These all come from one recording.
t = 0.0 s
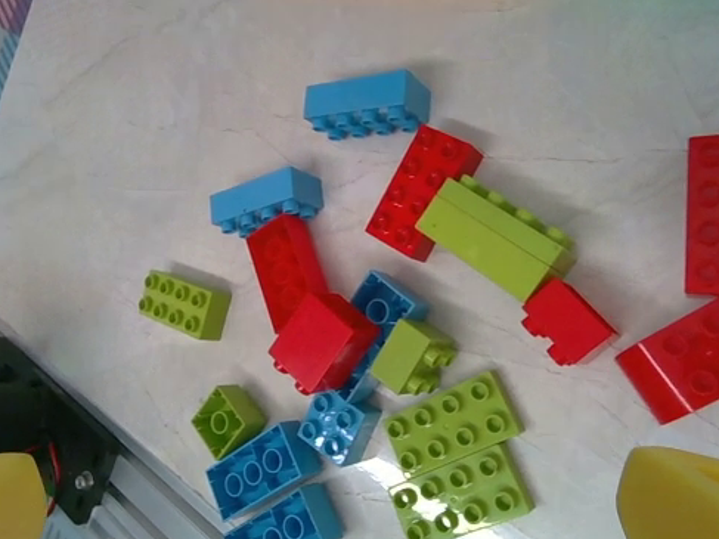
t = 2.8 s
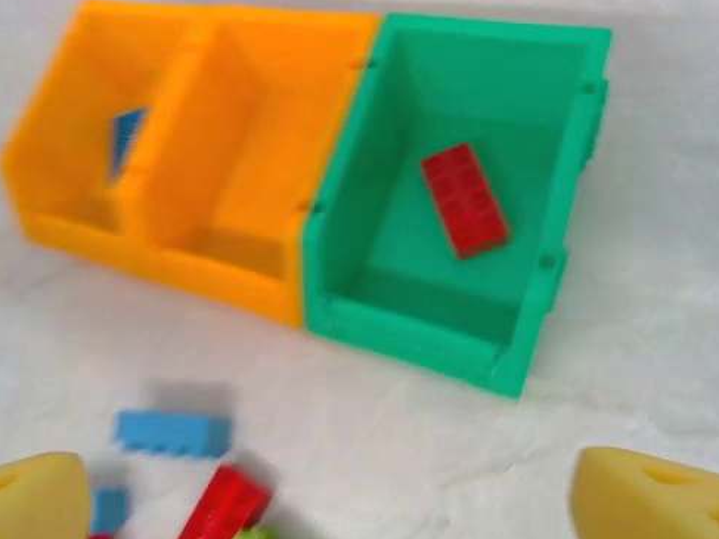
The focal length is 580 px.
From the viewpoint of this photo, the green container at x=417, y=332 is 11.8 inches away.
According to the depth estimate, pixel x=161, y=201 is 14.1 inches from the camera.
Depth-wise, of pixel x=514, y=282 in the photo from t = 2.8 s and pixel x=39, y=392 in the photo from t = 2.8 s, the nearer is pixel x=514, y=282 in the photo from t = 2.8 s.
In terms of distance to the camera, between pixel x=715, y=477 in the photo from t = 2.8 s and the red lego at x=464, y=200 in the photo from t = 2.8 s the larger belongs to the red lego at x=464, y=200 in the photo from t = 2.8 s.
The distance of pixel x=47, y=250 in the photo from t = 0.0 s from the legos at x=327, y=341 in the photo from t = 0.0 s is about 13.5 inches.
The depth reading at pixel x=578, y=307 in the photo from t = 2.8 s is 12.8 inches.
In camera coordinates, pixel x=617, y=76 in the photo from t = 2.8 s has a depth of 14.3 inches.
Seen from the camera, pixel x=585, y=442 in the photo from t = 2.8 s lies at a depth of 11.9 inches.
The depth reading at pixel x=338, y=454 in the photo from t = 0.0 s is 11.8 inches.
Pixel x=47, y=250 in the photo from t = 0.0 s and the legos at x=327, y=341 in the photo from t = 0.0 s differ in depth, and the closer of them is the legos at x=327, y=341 in the photo from t = 0.0 s.
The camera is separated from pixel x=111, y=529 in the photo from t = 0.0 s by 15.9 inches.
